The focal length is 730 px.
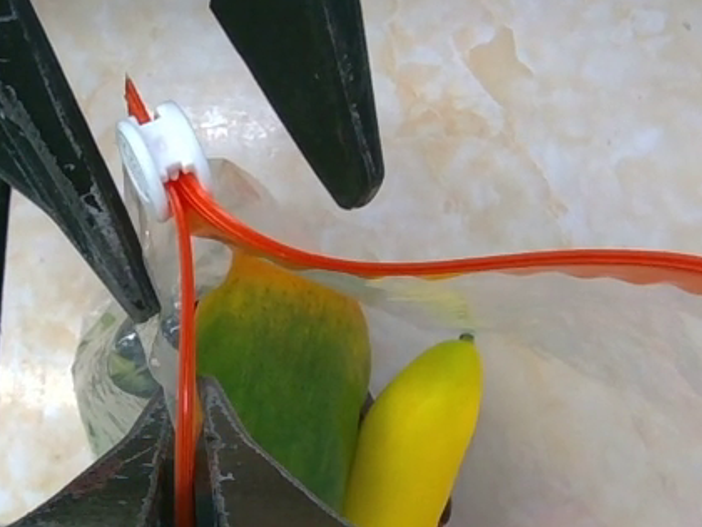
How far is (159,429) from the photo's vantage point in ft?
0.35

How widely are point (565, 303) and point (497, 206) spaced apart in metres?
0.06

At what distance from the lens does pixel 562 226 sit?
37.1 cm

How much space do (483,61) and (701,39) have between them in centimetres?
10.9

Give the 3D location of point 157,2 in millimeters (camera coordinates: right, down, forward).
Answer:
(-101, -137, 373)

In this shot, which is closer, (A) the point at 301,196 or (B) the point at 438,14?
(A) the point at 301,196

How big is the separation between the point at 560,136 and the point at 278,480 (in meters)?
0.32

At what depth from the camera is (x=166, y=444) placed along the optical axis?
10.2 centimetres

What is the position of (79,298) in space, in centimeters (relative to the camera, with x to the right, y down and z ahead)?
(-13.0, 1.7, 33.1)

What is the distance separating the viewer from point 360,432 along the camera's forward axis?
23.0 centimetres

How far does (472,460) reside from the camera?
0.34 meters

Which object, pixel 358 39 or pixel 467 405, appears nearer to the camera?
pixel 358 39

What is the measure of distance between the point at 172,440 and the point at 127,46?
1.010 ft

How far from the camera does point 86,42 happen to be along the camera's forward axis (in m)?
0.36

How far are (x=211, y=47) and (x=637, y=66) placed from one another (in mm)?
213

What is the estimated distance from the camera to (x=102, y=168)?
0.361 ft

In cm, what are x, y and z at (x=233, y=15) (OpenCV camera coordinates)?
(-2.4, -5.0, 14.6)

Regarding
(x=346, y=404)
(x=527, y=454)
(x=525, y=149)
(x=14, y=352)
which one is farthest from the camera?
(x=525, y=149)

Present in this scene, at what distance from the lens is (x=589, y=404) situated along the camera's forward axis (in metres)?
0.35

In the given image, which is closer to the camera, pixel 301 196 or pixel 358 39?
pixel 358 39

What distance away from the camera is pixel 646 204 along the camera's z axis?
380 mm

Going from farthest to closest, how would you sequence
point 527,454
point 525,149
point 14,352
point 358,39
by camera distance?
point 525,149
point 527,454
point 14,352
point 358,39

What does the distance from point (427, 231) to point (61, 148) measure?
267mm
